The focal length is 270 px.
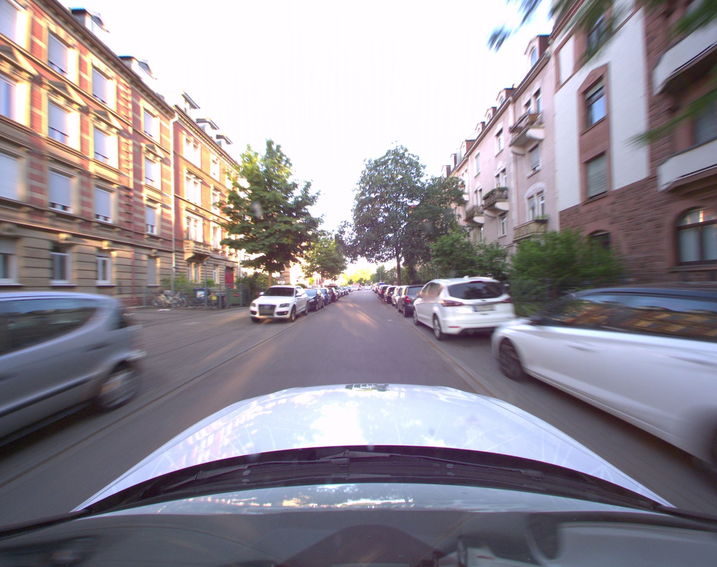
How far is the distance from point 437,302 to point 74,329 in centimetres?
681

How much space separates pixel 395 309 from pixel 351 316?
15.0 feet

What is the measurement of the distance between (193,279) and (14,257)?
12039 millimetres

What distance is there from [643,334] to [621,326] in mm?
259

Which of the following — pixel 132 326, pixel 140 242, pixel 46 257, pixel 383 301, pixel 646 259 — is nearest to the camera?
pixel 132 326

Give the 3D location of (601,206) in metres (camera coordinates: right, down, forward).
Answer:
(11.62, -3.64, 13.09)

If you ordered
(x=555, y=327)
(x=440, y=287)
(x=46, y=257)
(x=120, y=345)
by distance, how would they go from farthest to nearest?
(x=46, y=257) > (x=440, y=287) > (x=120, y=345) > (x=555, y=327)

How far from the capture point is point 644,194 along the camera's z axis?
11.1m

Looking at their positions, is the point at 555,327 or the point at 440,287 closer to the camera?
the point at 555,327

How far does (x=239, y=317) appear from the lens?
13.7 m

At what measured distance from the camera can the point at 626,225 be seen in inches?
466

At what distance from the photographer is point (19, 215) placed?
11.9 m

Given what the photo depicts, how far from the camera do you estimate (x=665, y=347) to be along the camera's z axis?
2.16 metres

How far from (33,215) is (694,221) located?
89.7 feet

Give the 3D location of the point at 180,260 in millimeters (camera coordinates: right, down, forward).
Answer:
(-15237, -1750, 22307)

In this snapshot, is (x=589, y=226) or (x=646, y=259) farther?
(x=589, y=226)

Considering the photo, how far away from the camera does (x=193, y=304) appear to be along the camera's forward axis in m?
17.7

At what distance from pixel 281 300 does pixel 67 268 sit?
12.2 metres

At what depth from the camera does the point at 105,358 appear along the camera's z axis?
344 cm

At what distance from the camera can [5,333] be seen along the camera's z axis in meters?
2.55

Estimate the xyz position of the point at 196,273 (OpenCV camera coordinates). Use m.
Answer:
(-15.46, -0.77, 24.78)

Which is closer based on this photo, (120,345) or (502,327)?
(120,345)

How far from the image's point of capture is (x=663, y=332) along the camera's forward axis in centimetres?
232
